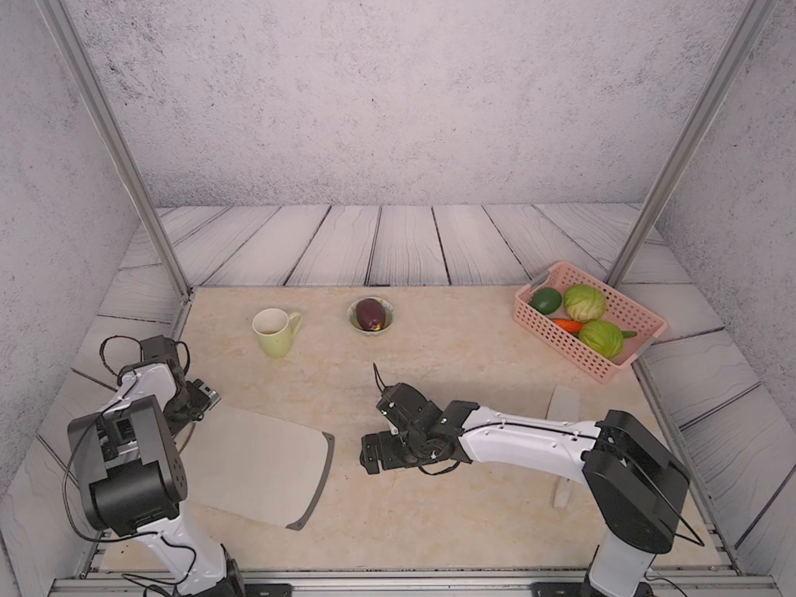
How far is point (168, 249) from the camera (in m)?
1.151
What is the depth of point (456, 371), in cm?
106.8
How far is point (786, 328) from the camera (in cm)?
74.5
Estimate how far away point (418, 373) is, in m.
1.057
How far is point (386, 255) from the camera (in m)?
1.190
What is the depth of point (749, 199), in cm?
80.9
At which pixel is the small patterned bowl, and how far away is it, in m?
(371, 316), 1.089 m
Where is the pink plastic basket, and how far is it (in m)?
(622, 309), 1.113 m
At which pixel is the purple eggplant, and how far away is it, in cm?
(370, 313), 110.0 cm
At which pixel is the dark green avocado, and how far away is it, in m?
(546, 301), 1.151 m
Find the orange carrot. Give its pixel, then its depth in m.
(568, 326), 1.113 m
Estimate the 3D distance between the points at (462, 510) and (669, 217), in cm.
80.5
